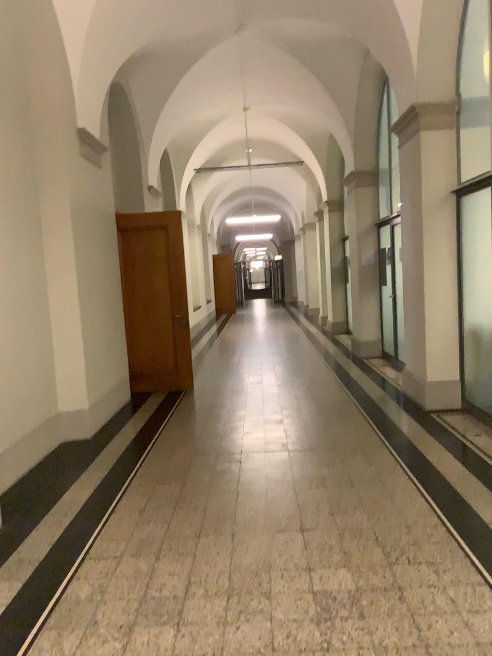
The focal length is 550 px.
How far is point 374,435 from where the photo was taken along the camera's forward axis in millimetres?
4812

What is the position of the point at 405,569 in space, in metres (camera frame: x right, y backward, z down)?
(0.78, -2.71, 1.21)

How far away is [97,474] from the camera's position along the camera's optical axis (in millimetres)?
4219

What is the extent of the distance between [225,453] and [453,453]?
180 centimetres

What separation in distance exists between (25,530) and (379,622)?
2.18 metres

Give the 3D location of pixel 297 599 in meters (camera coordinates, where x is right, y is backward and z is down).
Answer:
(0.23, -2.49, 1.25)

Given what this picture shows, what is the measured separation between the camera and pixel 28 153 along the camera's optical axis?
4.79 meters

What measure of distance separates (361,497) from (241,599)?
1.31 metres

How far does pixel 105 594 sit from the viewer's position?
2.62m

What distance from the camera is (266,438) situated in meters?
4.86

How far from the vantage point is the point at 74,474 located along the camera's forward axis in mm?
4230

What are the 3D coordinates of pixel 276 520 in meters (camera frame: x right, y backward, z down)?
(0.18, -3.31, 1.18)

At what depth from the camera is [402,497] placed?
354 cm

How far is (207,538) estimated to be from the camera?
123 inches

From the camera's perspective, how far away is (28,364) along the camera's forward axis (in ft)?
15.0

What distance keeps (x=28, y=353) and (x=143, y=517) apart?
1923 millimetres
